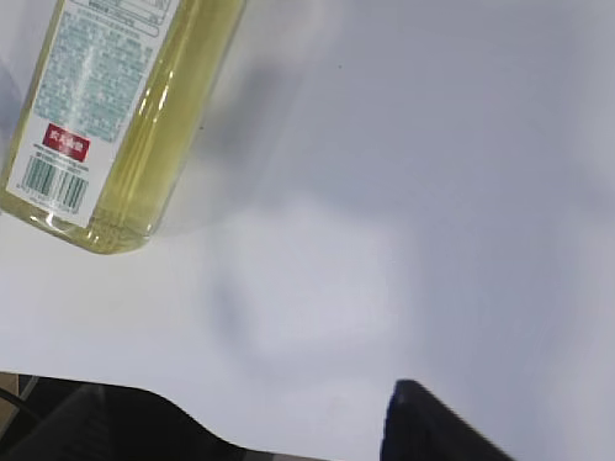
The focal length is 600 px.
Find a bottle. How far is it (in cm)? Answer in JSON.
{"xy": [127, 68], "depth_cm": 22.6}
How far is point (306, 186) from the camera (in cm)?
28.3
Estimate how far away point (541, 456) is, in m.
0.28
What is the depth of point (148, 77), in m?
0.23
